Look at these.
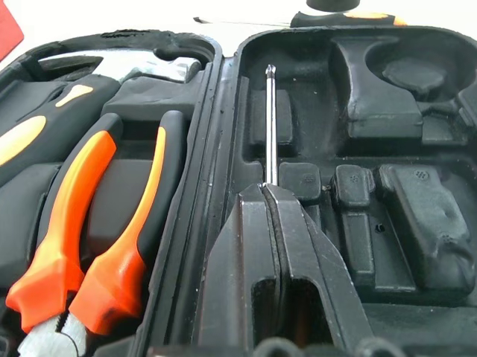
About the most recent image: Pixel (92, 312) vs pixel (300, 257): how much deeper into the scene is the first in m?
roughly 0.029 metres

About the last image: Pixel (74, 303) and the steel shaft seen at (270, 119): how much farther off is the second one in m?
roughly 0.052 metres

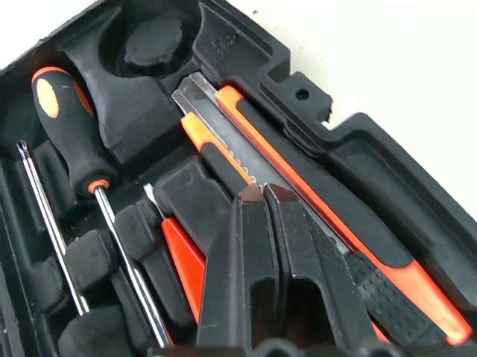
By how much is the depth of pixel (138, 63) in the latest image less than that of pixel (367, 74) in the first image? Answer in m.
0.030 metres

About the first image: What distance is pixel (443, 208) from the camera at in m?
roughly 0.108 metres

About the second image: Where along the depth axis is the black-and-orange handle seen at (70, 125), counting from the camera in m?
roughly 0.125 metres

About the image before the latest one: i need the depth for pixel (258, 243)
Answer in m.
roughly 0.063 metres

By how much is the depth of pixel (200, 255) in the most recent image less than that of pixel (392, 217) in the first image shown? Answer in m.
0.025 metres

